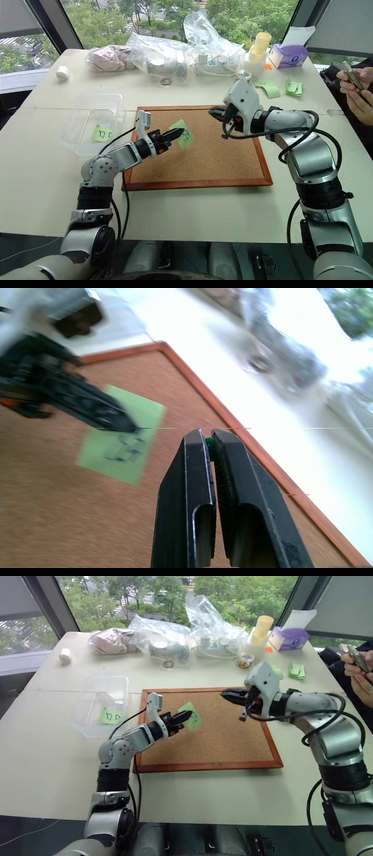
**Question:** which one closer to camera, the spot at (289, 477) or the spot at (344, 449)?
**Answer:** Pretty sure it's the spot at (289, 477).

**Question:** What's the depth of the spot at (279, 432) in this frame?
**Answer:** About 301mm from the camera.

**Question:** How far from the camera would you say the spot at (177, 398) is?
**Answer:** It's 303mm away.

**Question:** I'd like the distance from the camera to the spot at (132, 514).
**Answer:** 201mm from the camera.

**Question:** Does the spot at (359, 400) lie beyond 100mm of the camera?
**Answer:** Yes.

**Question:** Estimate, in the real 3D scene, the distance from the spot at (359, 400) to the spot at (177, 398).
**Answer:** roughly 234mm

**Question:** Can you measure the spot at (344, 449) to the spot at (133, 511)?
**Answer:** The distance is about 288mm.

